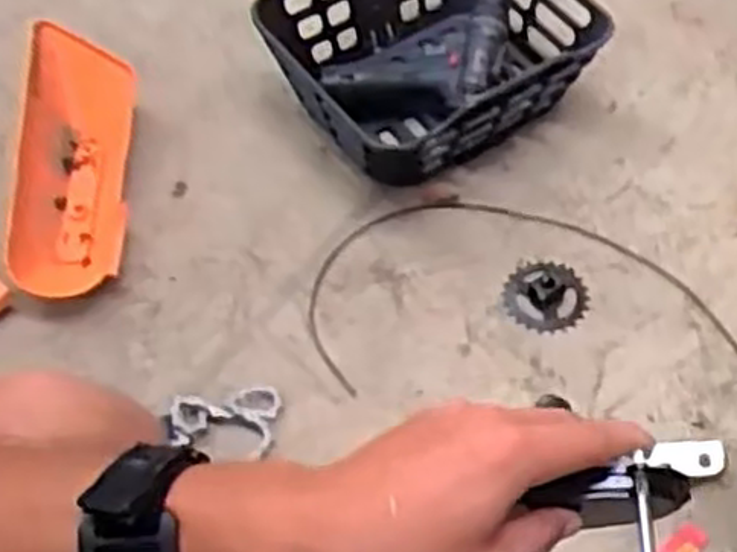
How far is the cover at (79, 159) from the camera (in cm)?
110.3
